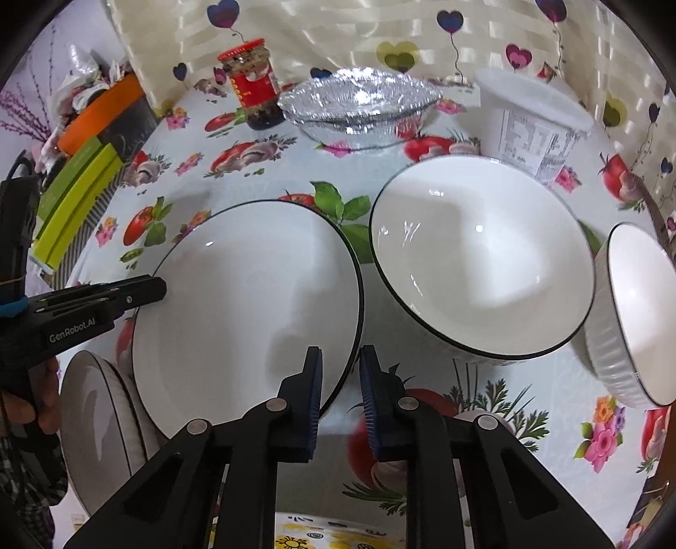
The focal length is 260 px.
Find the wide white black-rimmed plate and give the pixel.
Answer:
[249, 308]

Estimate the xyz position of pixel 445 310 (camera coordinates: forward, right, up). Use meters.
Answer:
(0.151, 0.067, -0.014)

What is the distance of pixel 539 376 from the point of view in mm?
117

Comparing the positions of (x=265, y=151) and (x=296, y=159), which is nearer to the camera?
(x=296, y=159)

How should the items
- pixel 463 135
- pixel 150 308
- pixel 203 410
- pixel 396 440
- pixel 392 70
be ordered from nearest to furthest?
pixel 396 440, pixel 203 410, pixel 150 308, pixel 463 135, pixel 392 70

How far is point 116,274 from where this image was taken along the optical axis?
243 millimetres

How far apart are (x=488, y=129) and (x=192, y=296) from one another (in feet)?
0.951

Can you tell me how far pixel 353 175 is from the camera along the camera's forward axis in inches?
8.76

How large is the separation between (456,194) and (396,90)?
238 mm

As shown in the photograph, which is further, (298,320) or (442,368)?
(298,320)

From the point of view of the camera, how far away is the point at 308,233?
168 millimetres

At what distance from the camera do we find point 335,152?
0.245 metres

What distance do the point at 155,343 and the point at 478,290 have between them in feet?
0.771

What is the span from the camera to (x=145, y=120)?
423mm

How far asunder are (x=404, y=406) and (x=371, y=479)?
3.07 inches

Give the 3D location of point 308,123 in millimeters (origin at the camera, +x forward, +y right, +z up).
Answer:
(207, -27, 153)

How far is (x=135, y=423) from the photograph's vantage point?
0.116 meters

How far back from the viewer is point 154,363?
0.153 meters
